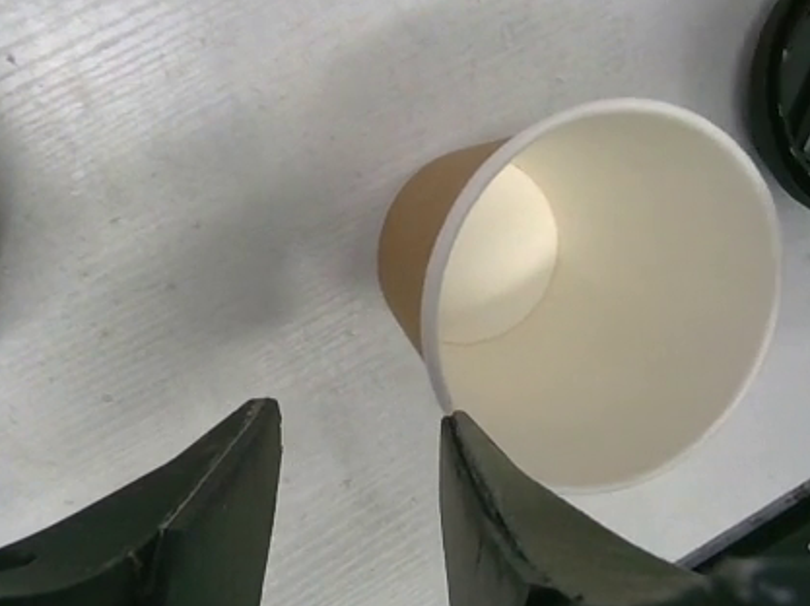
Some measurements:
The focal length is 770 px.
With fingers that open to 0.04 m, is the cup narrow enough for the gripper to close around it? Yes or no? No
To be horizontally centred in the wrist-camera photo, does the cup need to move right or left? Left
